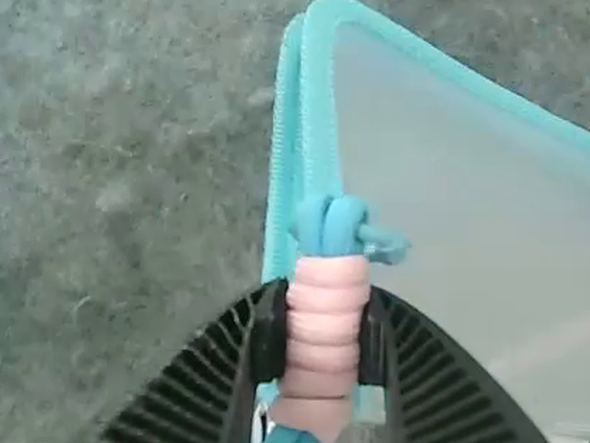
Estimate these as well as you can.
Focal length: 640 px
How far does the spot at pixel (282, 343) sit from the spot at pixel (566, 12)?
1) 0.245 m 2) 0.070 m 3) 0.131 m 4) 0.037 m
1)
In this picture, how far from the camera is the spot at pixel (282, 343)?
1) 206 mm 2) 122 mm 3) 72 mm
2)
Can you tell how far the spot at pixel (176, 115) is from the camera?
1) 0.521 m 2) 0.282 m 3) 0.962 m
2)
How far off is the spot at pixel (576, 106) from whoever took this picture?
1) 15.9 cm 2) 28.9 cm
2)
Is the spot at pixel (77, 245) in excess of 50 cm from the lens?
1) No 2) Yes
1)
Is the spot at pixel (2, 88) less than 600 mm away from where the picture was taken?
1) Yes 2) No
1)
